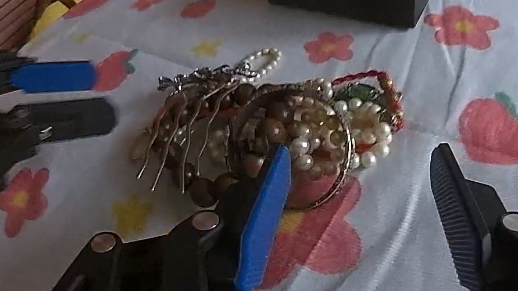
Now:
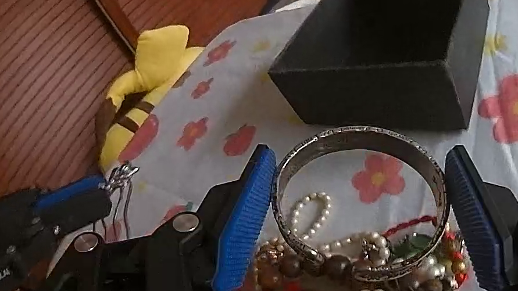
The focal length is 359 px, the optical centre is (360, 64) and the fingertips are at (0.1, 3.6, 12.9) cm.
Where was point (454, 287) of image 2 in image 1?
[392, 129]
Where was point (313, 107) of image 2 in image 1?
out of view
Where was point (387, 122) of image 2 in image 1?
[344, 12]
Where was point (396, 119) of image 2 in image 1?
[353, 10]
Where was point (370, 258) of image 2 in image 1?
[312, 94]
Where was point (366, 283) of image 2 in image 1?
[305, 106]
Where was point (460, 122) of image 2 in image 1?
[409, 21]
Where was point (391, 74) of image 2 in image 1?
out of view
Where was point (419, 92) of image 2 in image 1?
out of view
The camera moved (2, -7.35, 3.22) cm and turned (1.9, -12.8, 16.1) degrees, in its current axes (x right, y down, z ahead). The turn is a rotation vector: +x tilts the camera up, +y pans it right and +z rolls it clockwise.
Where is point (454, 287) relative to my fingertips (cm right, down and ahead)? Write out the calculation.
Same point in image 1: (392, 129)
Lens distortion: too large to triangulate
Depth by eye ≈ 13.0 cm
Right of the camera ≈ 4.1 cm
Down from the camera ≈ 9.7 cm
From the fingertips = (right, down, depth) - fingertips = (4.1, 9.7, 13.0) - (0.1, 3.6, 12.9) = (4.0, 6.1, 0.1) cm
Between the fingers? no
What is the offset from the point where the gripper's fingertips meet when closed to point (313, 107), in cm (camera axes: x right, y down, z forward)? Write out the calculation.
Same point in image 1: out of view, so can't triangulate
Depth by eye ≈ 24.8 cm
Right of the camera = (x - centre x) × depth / focal length = (313 - 360) × 24.8 / 359 = -3.2 cm
Down from the camera = (y - centre y) × depth / focal length = (107 - 64) × 24.8 / 359 = 3.0 cm
From the fingertips = (right, down, depth) - fingertips = (-3.2, 3.0, 24.8) - (0.1, 3.6, 12.9) = (-3.3, -0.6, 11.9) cm
Between the fingers? no
